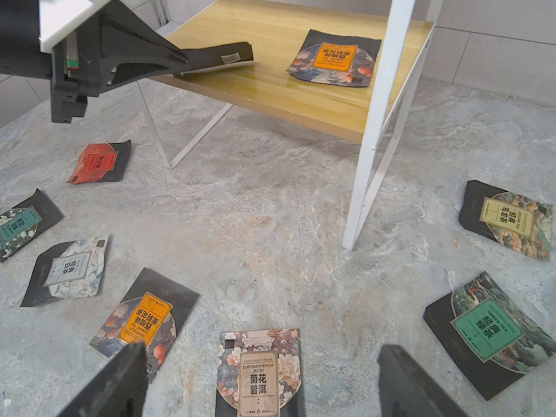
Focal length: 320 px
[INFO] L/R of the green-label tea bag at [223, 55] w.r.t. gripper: left
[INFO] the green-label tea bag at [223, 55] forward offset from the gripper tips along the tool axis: 27.4 centimetres
